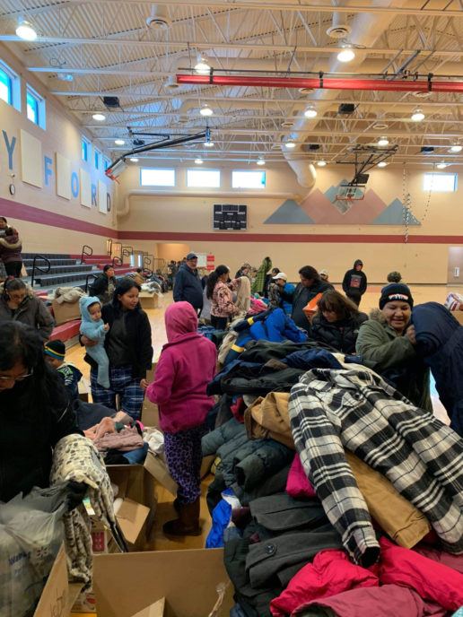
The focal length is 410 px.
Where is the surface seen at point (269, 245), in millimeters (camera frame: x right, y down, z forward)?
(1853, -3074, 19953)

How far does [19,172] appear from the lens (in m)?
9.73

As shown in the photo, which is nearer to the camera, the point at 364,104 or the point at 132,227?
the point at 364,104

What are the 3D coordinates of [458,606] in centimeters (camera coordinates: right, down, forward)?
(52, 68, 93)

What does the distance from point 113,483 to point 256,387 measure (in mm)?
1156

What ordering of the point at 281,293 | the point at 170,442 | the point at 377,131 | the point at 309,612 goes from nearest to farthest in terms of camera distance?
the point at 309,612 < the point at 170,442 < the point at 281,293 < the point at 377,131

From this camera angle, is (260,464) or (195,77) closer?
(260,464)

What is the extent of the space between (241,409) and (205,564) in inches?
22.2

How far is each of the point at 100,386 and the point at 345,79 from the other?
8.42 meters

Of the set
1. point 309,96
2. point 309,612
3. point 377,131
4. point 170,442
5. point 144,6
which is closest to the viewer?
point 309,612

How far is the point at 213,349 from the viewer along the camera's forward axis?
2527 millimetres

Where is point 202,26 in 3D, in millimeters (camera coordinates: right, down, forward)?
(-650, -6294, 9156)

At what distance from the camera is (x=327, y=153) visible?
17047 millimetres

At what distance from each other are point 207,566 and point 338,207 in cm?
1999

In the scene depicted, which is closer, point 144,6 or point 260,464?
point 260,464

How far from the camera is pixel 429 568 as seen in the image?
1.00 metres

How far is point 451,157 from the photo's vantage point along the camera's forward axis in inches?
701

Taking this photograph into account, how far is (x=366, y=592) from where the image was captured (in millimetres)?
937

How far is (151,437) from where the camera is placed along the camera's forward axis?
2781 millimetres

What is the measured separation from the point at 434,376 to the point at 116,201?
62.8 feet

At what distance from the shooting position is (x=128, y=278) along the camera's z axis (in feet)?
10.6

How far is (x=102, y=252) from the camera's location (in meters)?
17.0

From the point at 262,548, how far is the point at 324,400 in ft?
1.52
